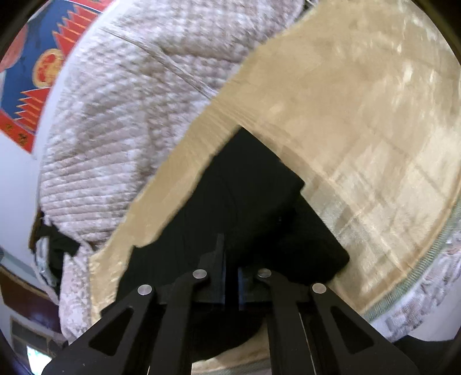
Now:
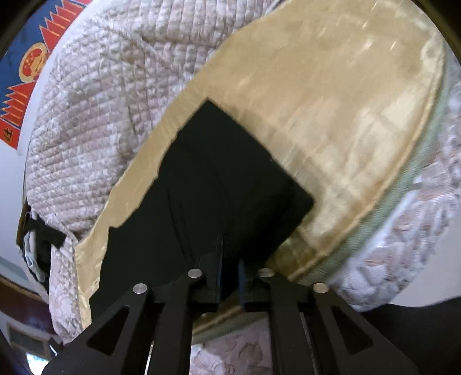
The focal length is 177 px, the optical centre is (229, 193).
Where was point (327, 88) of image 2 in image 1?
[374, 131]
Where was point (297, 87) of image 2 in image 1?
[341, 125]
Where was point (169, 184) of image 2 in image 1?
[197, 221]
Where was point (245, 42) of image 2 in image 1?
[271, 58]
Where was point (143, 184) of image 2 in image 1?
[164, 208]
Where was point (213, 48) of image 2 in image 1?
[236, 62]
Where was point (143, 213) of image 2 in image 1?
[167, 244]
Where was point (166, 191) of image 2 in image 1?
[194, 228]
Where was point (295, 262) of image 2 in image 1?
hidden
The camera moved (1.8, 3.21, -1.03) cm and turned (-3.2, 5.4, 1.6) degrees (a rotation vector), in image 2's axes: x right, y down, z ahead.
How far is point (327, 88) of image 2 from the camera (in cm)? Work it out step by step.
In image 1: (374, 131)
Lens distortion: too large to triangulate
Estimated depth ≈ 11.3 cm
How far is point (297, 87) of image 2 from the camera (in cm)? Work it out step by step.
In image 1: (341, 125)
Lens distortion: too large to triangulate
Estimated depth ≈ 13.6 cm
